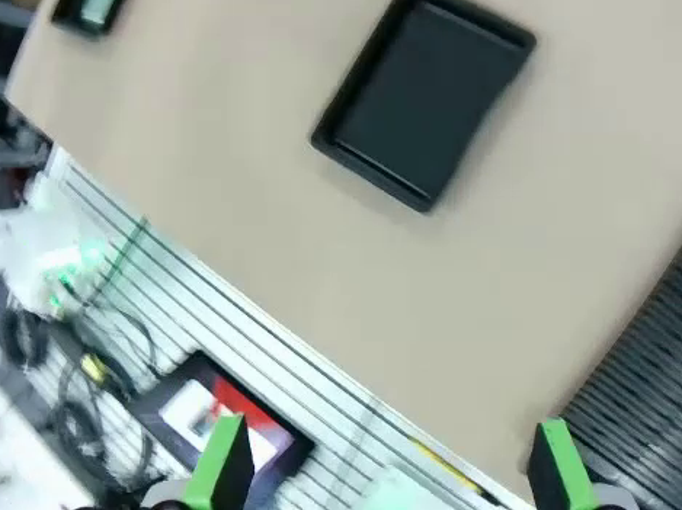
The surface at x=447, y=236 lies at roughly 0.476 metres from the camera.
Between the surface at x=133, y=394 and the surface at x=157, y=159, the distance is 0.437 metres.
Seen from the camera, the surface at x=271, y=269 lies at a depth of 0.548 metres.
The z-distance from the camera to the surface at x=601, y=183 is 0.419 metres.
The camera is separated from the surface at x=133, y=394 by 0.823 metres.
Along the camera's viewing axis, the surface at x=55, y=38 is 0.671 metres out.
